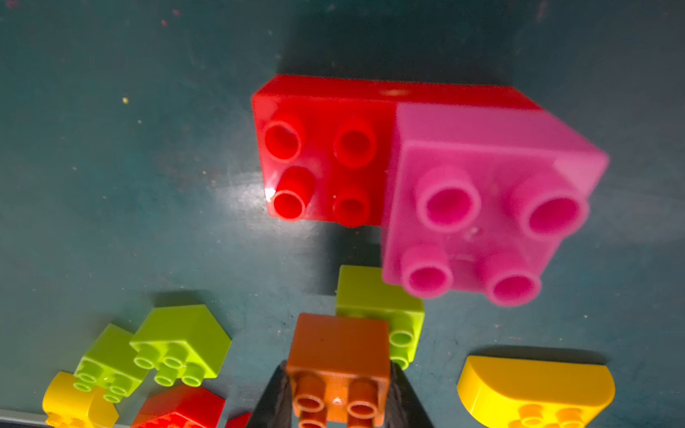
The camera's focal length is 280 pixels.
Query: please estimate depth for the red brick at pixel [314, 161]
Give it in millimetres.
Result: 70mm
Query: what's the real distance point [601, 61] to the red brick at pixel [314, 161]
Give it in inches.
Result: 2.9in
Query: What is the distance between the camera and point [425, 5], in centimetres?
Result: 6.9cm
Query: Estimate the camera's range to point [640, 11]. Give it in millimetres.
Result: 68mm
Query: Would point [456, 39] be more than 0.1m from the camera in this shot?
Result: no
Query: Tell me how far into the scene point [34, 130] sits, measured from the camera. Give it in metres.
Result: 0.092m
